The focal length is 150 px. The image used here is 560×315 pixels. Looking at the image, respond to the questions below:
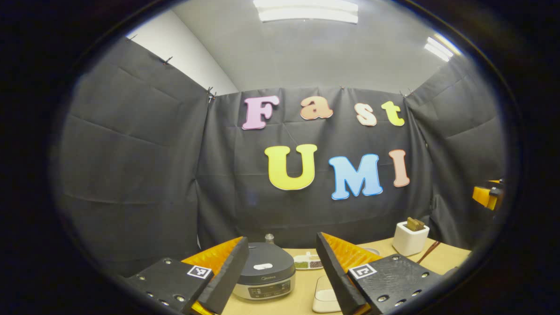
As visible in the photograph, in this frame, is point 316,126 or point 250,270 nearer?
point 250,270

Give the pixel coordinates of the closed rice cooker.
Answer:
[264, 276]

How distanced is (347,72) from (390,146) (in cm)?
244.8

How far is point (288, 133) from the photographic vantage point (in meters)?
1.067

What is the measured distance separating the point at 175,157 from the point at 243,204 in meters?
0.599

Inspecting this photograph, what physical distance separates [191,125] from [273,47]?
8.208 ft

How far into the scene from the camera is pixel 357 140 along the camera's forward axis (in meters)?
1.000

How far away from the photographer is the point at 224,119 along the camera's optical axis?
1.183 metres

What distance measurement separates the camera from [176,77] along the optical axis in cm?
80.9

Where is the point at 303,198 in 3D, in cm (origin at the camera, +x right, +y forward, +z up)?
(15.0, 92.1, -30.2)

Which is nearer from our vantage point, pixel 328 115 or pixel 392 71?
pixel 328 115

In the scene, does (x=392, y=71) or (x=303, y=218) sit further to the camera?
(x=392, y=71)

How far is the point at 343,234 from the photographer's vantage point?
815 mm

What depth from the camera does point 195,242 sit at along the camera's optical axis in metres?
0.800

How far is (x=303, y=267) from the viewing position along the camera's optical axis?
0.531 m

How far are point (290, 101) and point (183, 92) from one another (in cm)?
90.2

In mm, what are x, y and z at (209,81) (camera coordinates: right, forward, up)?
(-1406, 2386, 1722)

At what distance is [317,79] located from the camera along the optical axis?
2848 mm
